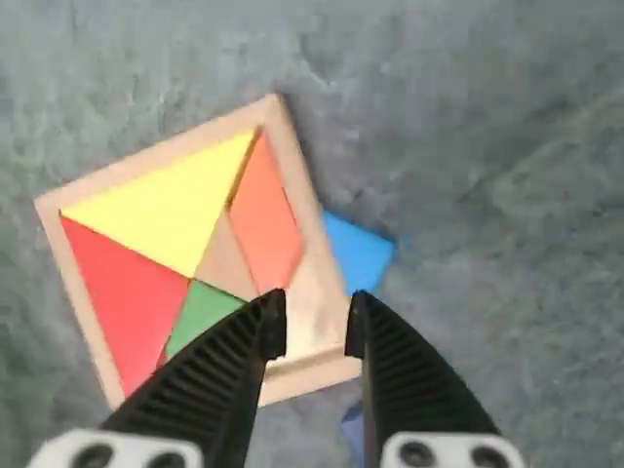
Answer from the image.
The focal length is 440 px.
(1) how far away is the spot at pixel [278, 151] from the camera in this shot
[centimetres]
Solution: I'd say 18.9 cm.
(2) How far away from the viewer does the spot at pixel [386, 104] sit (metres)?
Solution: 0.183 m.
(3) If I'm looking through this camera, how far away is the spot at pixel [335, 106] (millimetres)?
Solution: Estimated at 187 mm.
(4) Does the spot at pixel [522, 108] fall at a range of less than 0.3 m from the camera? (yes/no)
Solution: yes
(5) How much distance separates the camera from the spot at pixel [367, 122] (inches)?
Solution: I'd estimate 7.3 in.
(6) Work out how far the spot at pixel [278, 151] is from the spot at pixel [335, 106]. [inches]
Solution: That's roughly 1.2 in.
